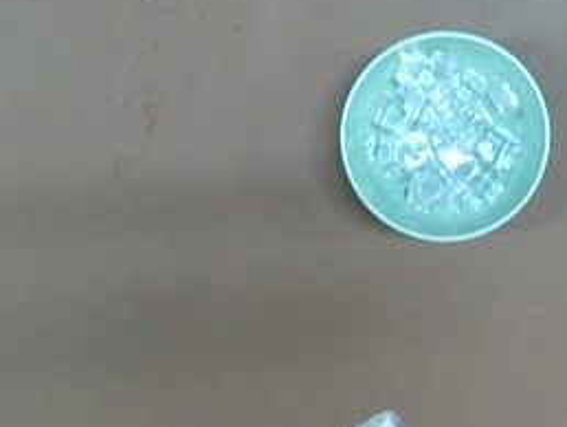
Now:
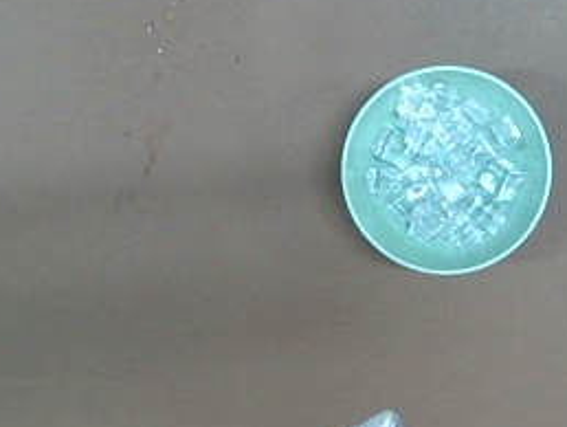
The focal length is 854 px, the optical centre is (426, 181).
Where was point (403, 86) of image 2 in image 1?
[401, 53]
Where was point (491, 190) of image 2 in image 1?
[489, 158]
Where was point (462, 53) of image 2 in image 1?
[461, 21]
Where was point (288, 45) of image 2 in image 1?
[288, 13]
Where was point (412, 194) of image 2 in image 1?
[410, 162]
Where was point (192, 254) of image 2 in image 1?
[190, 222]
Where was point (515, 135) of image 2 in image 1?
[513, 103]
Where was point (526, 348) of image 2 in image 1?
[523, 318]
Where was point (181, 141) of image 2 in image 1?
[180, 110]
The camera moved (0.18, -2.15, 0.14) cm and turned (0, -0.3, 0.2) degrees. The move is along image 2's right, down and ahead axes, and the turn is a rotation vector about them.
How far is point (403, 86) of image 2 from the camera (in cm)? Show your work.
Match in image 1: (401, 53)
Lens distortion: small
Corrected for the turn = (401, 53) rotated by (0, 0.3, -0.2) degrees = (405, 53)
Parallax in y = 53 - 86 = -33 px
Pixels from centre = 53 - 181 = -128 px
Depth = (focal length * move down - pixels from centre * move ahead) / parallax = (854 * (-2.15) - (-128) * 0.14) / (-33) = (-1836.1 - (-17.92)) / (-33) = -1818.18 / (-33) = 55.1 cm
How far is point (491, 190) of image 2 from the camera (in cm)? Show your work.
Match in image 1: (489, 158)
Lens distortion: small
Corrected for the turn = (489, 158) rotated by (0, 0.3, -0.2) degrees = (493, 158)
Parallax in y = 158 - 190 = -32 px
Pixels from centre = 158 - 181 = -23 px
Depth = (focal length * move down - pixels from centre * move ahead) / parallax = (854 * (-2.15) - (-23) * 0.14) / (-32) = (-1836.1 - (-3.22)) / (-32) = -1832.88 / (-32) = 57.3 cm
